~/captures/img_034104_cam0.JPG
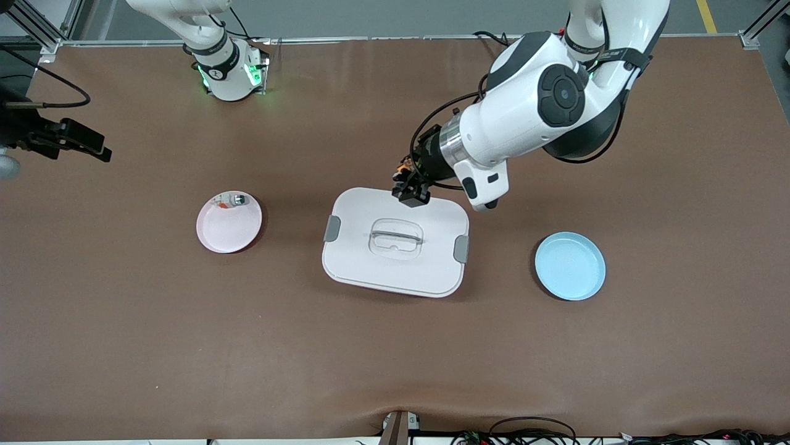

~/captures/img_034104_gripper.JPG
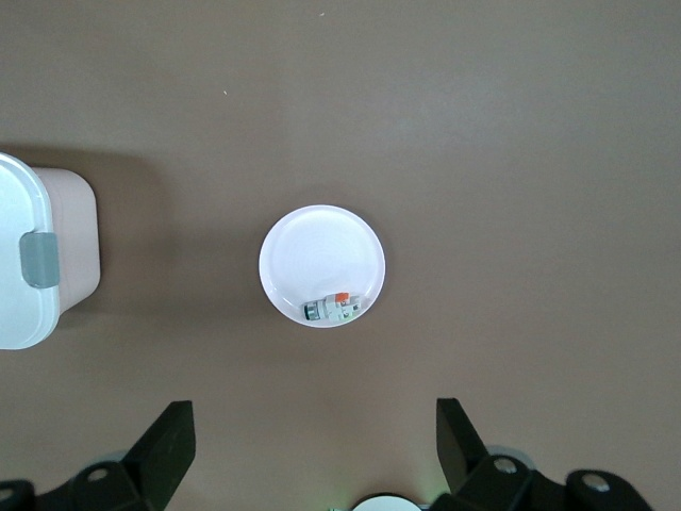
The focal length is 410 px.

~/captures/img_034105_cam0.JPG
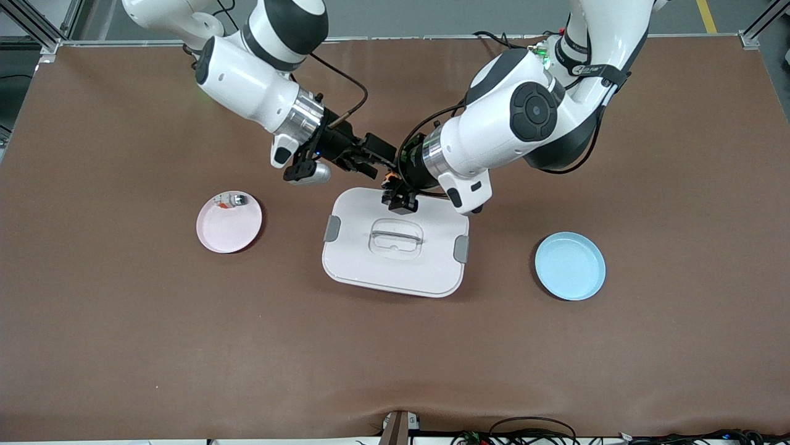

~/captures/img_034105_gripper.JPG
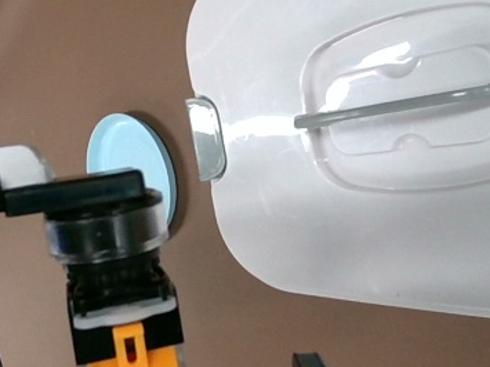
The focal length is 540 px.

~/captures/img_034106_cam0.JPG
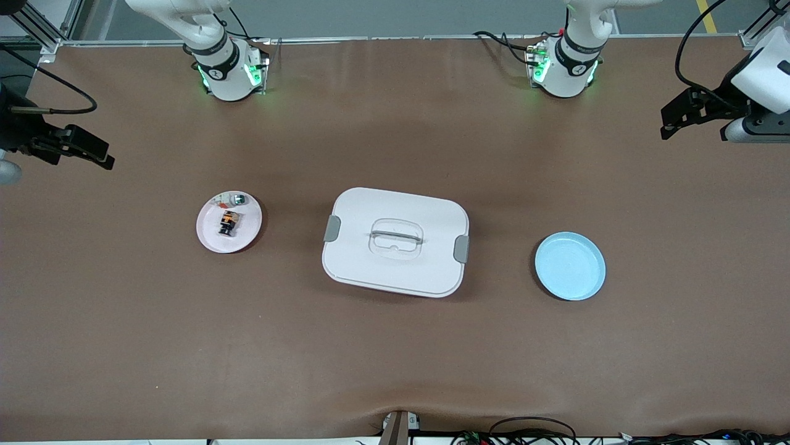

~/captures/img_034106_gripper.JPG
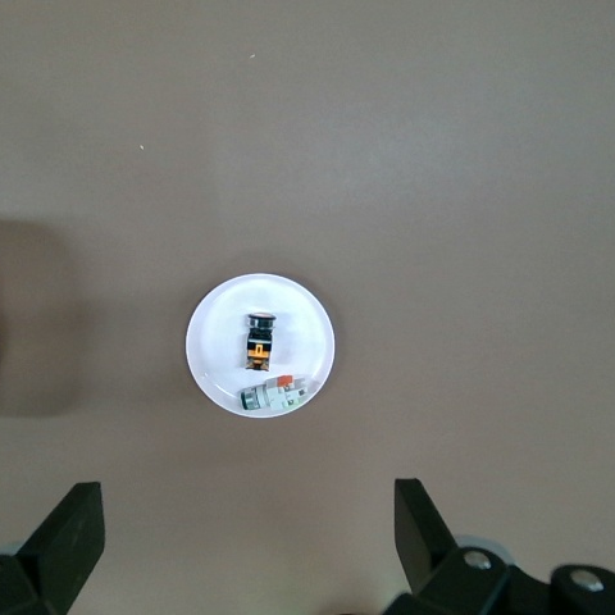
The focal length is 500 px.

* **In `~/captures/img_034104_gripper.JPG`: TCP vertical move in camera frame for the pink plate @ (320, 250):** up
